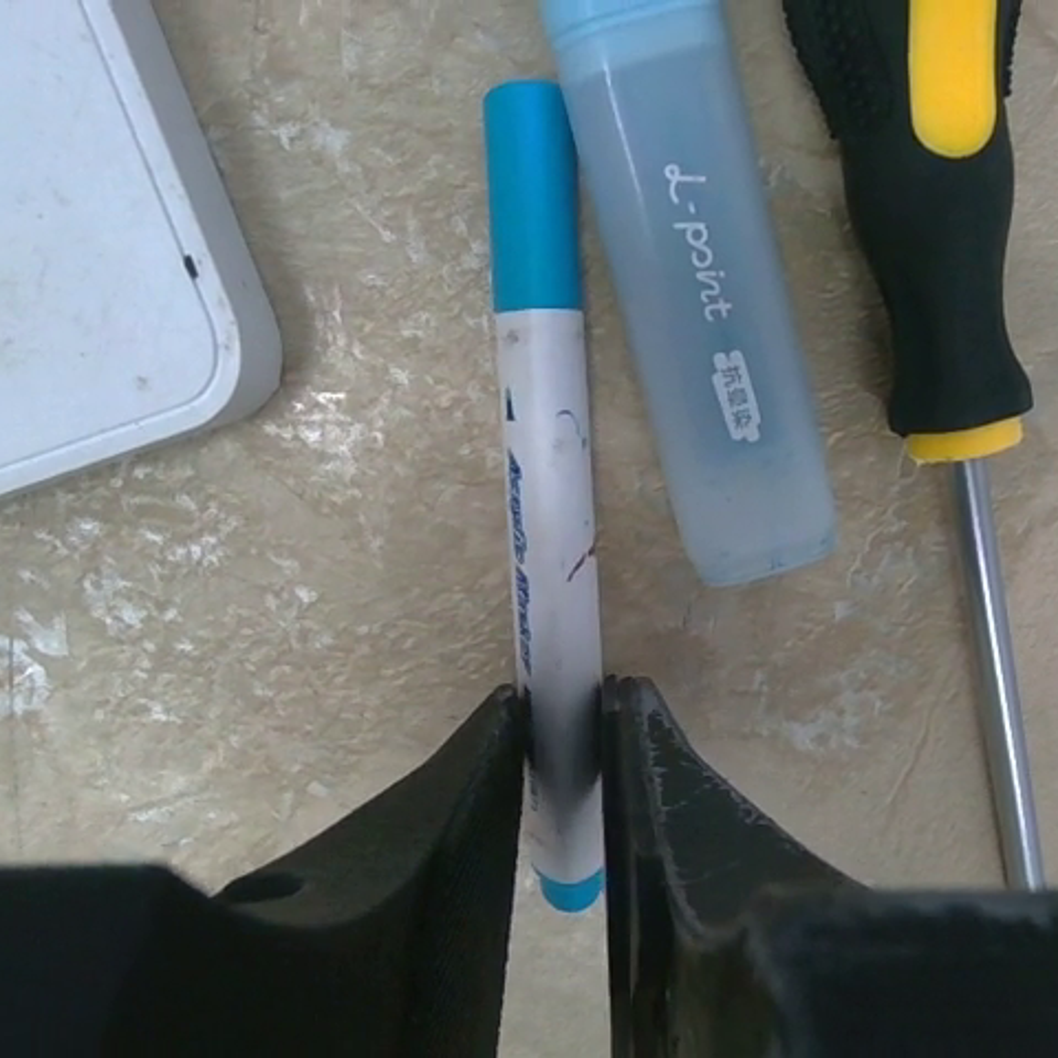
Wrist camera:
Question: I'm curious how wide the light blue cap seen at 525,111 is. Measure in centimetres. Digits only.
Answer: 1.2

Question: What is the longest dimension of the light blue cap seen at 525,111? Measure in centimetres. Digits only.
Answer: 3.0

Question: what's the real distance the yellow-handled screwdriver seen at 902,56 to the light blue cap seen at 525,111
Measure in centimetres. Digits only.
Answer: 4.9

